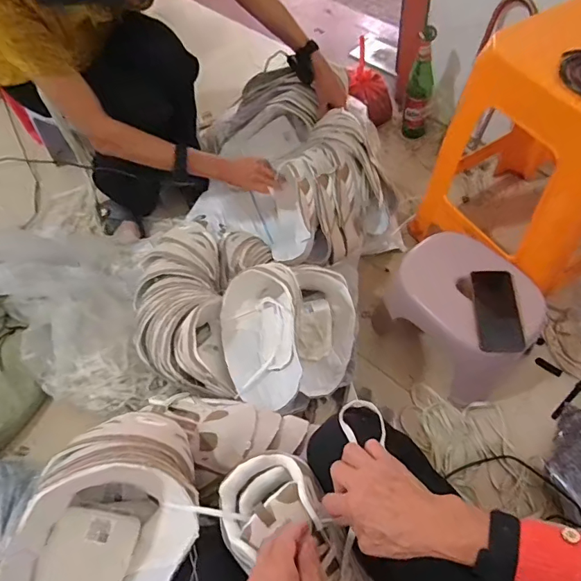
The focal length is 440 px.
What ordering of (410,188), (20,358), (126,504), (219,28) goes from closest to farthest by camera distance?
(126,504), (20,358), (410,188), (219,28)

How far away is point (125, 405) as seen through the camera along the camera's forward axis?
35.08 inches

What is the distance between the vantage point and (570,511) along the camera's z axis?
2.222ft

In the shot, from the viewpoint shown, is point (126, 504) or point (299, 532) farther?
point (126, 504)

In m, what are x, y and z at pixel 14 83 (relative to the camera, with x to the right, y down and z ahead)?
(-0.556, -0.420, 0.994)

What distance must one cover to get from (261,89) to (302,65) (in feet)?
0.478

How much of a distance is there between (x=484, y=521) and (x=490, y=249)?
0.599 meters

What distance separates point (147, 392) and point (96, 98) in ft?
1.816

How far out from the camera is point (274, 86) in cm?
107.7

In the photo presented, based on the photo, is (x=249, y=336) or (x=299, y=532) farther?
(x=249, y=336)

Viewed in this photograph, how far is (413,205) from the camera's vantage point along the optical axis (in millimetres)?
1159

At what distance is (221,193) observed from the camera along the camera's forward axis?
3.714ft

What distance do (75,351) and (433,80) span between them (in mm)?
1136

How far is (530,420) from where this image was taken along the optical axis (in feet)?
2.707

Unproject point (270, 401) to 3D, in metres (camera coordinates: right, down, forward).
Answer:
(-0.028, 0.179, 0.695)

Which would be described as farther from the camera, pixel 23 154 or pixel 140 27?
pixel 23 154

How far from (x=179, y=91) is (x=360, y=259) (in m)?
0.529

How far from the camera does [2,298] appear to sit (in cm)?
107.3

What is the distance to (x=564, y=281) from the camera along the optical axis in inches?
37.05

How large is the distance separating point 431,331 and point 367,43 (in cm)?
120.7

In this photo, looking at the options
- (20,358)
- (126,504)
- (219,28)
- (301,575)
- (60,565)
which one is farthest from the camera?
(219,28)

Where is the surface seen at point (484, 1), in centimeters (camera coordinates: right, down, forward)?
(47.7, -70.0, 104.7)

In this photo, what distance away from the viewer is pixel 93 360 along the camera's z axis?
947mm
